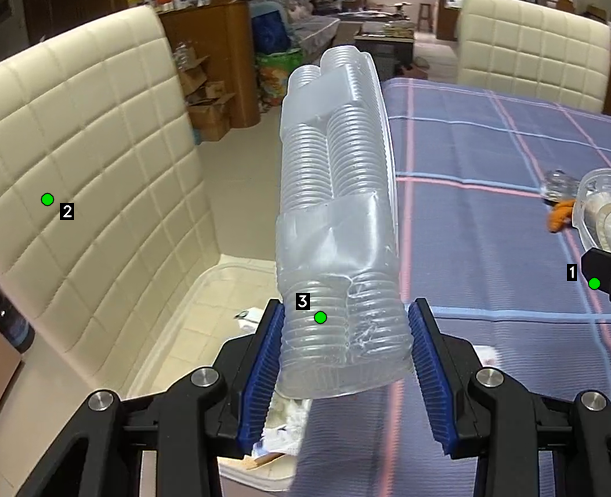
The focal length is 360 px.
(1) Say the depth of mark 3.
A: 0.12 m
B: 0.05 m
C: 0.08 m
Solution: A
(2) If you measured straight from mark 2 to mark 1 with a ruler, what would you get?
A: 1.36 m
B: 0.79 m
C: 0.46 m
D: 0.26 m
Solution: C
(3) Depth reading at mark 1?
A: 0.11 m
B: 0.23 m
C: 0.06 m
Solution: A
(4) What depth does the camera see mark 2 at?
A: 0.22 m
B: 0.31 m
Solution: B
